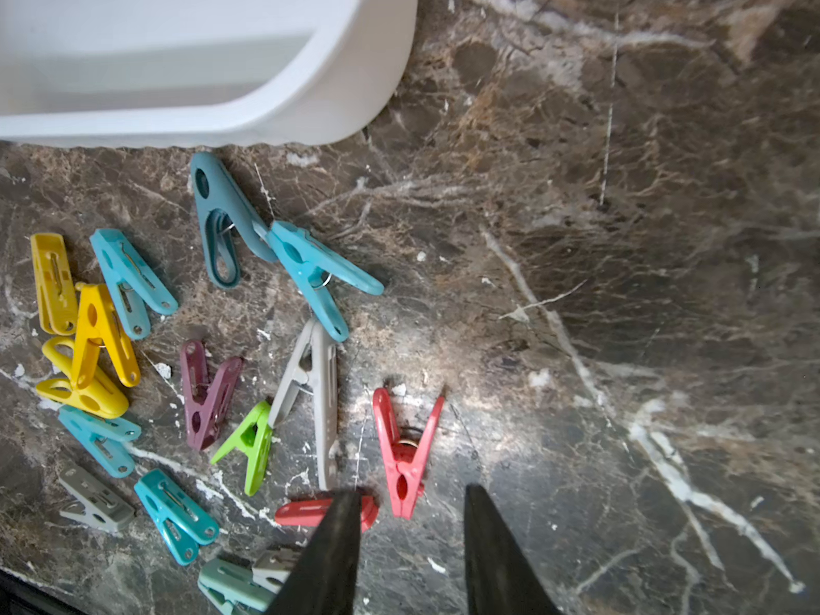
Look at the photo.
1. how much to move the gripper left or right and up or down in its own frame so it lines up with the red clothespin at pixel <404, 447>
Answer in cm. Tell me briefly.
Shift 0.3 centimetres to the left and 3.8 centimetres down.
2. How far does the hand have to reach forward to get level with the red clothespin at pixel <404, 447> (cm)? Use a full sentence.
To be level with the red clothespin at pixel <404, 447>, the gripper must still advance 5.5 centimetres.
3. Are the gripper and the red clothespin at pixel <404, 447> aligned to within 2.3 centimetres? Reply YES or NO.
NO
